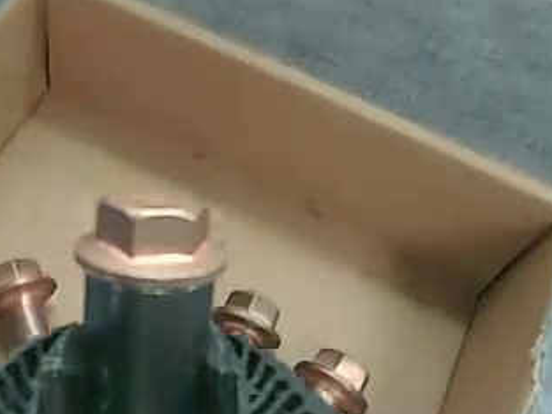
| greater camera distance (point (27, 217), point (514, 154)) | point (514, 154) |
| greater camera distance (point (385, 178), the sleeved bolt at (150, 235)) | point (385, 178) |
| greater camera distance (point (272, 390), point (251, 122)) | point (251, 122) |
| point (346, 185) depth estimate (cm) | 22.6 |
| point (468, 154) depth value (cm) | 20.5 |
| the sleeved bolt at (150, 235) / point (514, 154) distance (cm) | 19.8 |
